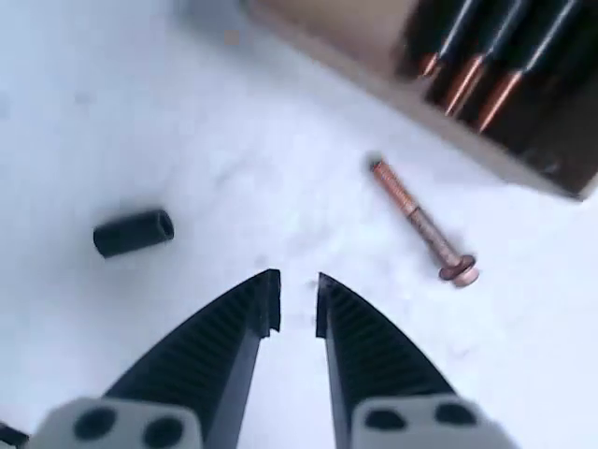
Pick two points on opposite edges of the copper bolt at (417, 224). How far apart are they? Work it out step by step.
Physical span ≈ 7.1 cm
Edge pixels: (374, 177), (471, 282)
Span in pixels = sqrt((471 - 374)^2 + (282 - 177)^2) = 143 px
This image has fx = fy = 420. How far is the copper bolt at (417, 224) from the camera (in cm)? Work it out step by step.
Distance = focal length * physical span / span in pixels = 420 * 7.1 / 143 = 20.9 cm
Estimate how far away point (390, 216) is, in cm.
20.9
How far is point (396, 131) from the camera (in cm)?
20.0
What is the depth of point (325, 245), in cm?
21.3
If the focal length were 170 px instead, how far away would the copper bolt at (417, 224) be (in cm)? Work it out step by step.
Distance = focal length * physical span / span in pixels = 170 * 7.1 / 143 = 8.4 cm
